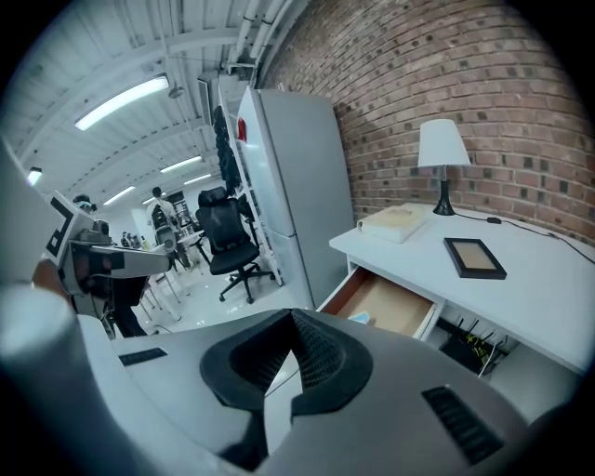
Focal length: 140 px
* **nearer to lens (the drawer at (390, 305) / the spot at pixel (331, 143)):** The drawer at (390, 305)
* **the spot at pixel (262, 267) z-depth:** 1.87 m
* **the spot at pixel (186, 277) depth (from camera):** 2.17 m
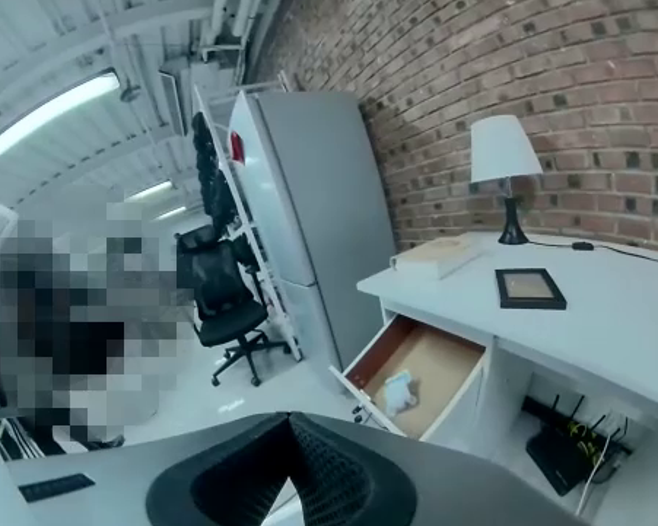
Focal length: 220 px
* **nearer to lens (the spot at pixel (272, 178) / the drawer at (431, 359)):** The drawer at (431, 359)
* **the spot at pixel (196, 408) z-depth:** 1.19 m
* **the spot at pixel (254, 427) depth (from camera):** 0.08 m
